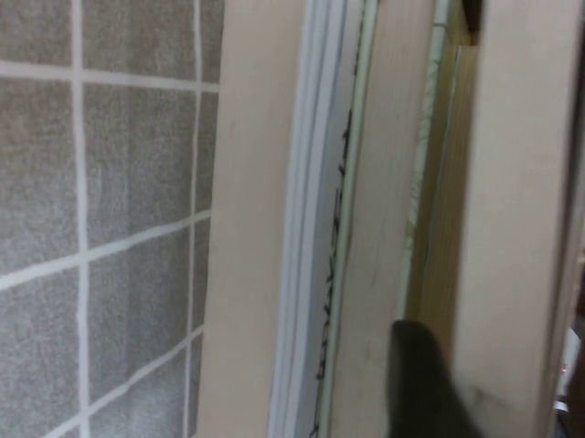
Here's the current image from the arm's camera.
Input: The spot at (492, 260) is how far from the camera, in inches?
Output: 3.8
Input: The spot at (536, 224) or the spot at (388, 109): which one is nearer the camera?
Output: spot at (536, 224)
Input: please estimate depth for the spot at (335, 265)
(Unit: inches)
Output: 6.1
Input: How far from the camera would you say the spot at (412, 339) is, in inches?
Output: 4.0
